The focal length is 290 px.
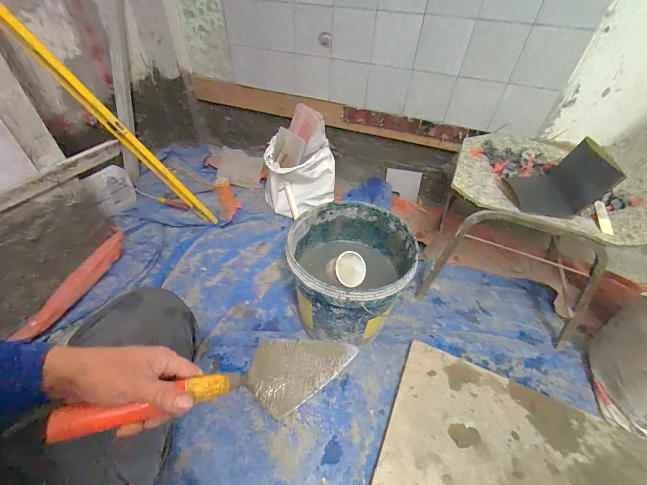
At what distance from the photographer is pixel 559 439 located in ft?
2.170

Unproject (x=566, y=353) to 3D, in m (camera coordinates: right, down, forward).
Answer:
(0.706, 0.323, 0.835)

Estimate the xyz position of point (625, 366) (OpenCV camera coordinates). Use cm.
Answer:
(71.3, 29.2, 68.1)

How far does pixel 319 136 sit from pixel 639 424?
119.7 cm

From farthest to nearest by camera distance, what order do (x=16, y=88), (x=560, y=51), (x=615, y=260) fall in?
(x=615, y=260), (x=560, y=51), (x=16, y=88)

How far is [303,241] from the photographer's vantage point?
82.2cm

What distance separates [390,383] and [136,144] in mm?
998

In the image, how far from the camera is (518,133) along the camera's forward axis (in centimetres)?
100.4

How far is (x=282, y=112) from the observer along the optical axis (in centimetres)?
125.8

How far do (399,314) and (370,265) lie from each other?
0.601 ft

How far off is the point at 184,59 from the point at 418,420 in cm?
156.3

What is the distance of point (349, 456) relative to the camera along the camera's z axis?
0.644 meters

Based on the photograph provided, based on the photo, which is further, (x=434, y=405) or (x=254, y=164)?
(x=254, y=164)

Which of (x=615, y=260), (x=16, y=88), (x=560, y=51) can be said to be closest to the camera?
(x=16, y=88)

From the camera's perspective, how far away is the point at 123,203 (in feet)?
3.621

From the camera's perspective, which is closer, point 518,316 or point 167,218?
point 518,316

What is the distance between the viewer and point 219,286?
963mm

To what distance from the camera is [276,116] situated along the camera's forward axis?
129.7 cm

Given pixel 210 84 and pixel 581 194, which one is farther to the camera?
pixel 210 84

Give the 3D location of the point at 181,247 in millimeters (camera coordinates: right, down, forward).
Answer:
(-531, 20, 1077)

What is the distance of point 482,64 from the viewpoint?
3.057 feet

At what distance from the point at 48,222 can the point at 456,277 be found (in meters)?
1.218

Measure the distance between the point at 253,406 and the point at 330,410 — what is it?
19.1 centimetres
